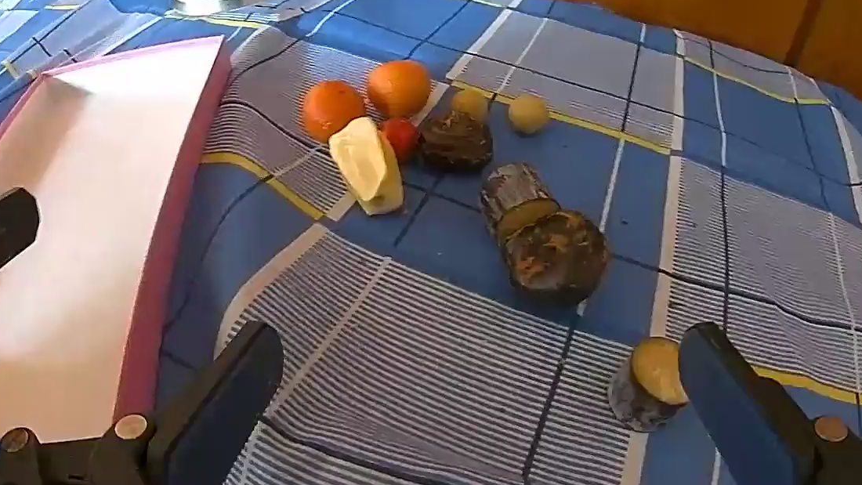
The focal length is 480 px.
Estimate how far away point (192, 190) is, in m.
0.230
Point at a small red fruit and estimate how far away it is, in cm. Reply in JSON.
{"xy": [400, 134], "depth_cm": 27.1}
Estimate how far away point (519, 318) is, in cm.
21.3
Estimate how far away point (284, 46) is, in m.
0.362
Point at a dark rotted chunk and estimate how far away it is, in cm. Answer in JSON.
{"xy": [557, 258], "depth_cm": 20.9}
